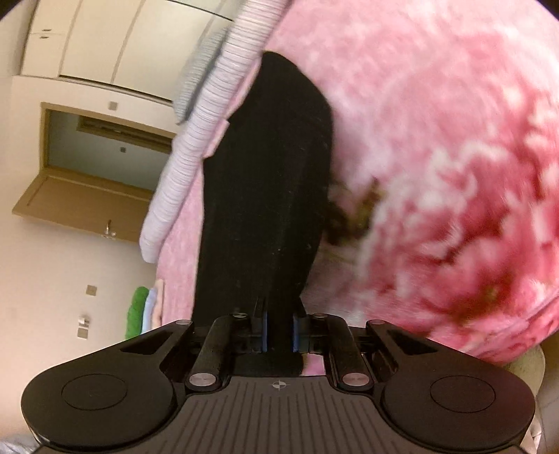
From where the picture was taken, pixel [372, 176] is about 191 mm away.
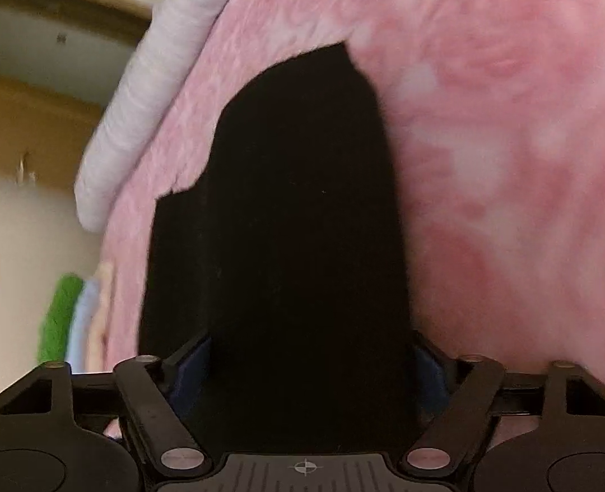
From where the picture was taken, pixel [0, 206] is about 1756 mm away.
